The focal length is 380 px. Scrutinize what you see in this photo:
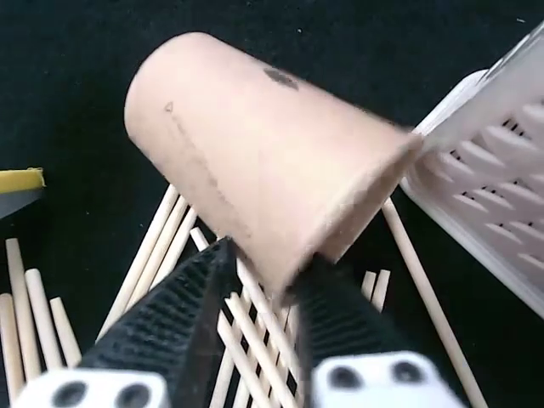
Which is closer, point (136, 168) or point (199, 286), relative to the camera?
point (199, 286)

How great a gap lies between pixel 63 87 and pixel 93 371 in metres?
0.15

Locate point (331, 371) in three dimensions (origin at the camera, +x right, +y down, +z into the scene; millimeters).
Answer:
(10, 34, 79)

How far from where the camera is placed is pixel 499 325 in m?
0.16

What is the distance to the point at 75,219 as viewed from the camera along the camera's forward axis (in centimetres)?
17.4

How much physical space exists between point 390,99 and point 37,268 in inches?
6.95

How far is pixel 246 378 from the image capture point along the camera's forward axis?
0.16 m

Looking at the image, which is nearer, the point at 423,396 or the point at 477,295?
the point at 423,396

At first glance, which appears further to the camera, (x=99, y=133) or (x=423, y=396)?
(x=99, y=133)

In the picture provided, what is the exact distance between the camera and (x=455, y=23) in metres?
0.18

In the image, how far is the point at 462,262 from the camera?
0.17m

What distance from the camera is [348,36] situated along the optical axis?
0.592ft

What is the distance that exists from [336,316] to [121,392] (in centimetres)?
5.1

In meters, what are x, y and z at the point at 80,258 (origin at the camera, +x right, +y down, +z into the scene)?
(-0.089, 0.024, 0.171)

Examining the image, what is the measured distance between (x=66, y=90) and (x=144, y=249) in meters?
0.08

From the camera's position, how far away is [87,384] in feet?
0.25

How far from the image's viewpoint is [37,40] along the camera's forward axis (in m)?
0.18

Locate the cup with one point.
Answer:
(255, 162)
